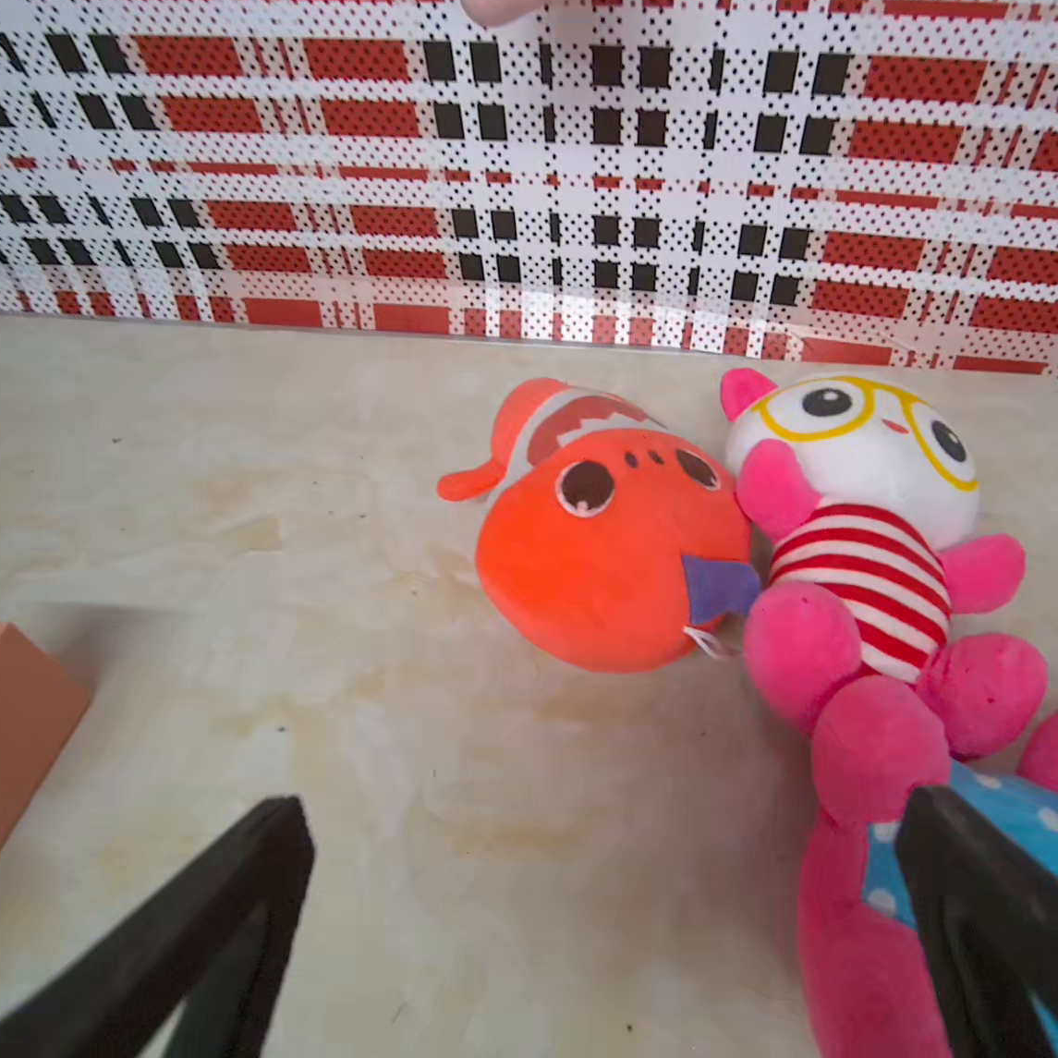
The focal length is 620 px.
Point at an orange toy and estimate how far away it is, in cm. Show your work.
Position in the image: (614, 547)
Opposite edges: (521, 633), (679, 438)
Size in the image = √((679 − 521)² + (633 − 438)²) = 251 px
Actual size ≈ 10.1 cm
Depth = focal length × actual size / size in the image = 620 × 10.1 / 251 = 24.9 cm
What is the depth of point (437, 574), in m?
0.334
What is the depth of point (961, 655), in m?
0.231
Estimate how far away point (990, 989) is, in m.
0.080
